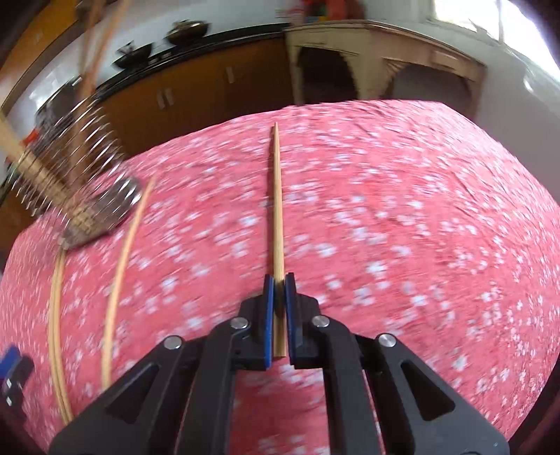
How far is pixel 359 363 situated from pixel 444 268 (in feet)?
0.364

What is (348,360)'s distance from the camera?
0.057 m

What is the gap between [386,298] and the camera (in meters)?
0.114

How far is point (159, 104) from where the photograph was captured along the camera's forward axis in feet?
3.122

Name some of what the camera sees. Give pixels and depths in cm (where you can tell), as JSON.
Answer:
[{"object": "holder", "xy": [74, 175]}, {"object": "single chopstick", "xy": [278, 199], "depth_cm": 17.0}]

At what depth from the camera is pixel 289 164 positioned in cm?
20.4

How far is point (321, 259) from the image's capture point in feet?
0.447

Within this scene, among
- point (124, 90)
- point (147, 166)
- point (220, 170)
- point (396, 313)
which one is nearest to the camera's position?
point (396, 313)

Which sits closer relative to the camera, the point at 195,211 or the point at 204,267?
the point at 204,267

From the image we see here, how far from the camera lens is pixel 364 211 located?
15.7cm

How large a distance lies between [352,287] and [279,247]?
0.053 m

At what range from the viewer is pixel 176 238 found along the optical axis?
0.160m

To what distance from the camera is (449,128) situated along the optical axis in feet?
0.839

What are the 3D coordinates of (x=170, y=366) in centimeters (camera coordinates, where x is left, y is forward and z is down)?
(3.6, 5.4, 4.6)

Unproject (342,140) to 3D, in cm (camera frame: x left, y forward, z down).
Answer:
(-7.3, 22.9, -10.3)

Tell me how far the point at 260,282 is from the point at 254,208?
64 millimetres

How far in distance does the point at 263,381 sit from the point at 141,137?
4.704 feet

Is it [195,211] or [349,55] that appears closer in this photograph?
[195,211]
